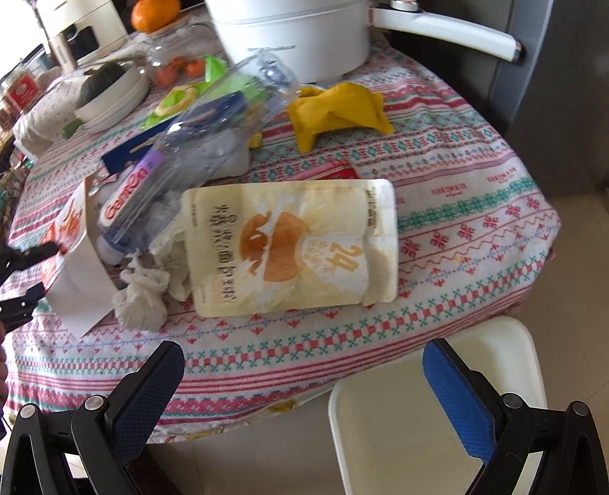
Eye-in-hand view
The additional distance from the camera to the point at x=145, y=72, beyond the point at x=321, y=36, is 0.124 m.
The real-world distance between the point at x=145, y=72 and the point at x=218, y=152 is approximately 0.401 m.
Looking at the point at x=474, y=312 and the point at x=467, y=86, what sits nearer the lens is the point at x=474, y=312.
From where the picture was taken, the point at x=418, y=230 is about 0.211 m away.
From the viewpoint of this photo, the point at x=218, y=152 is 0.201 m away.
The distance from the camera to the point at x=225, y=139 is 0.199 m.
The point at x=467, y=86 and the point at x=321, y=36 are 0.275 m apart.
